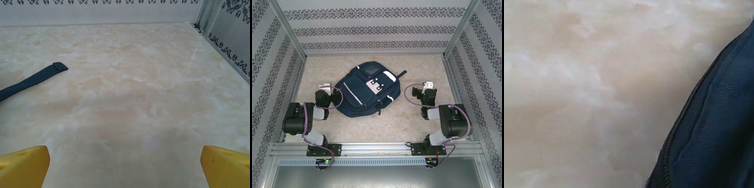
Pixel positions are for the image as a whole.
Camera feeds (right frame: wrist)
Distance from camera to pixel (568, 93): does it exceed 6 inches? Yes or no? yes
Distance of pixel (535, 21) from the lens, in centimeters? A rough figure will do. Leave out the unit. 25
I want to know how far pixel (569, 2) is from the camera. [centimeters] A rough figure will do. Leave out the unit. 27
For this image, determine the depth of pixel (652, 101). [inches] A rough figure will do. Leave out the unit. 8
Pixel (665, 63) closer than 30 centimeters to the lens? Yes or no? yes
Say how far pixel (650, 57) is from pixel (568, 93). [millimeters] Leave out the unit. 57
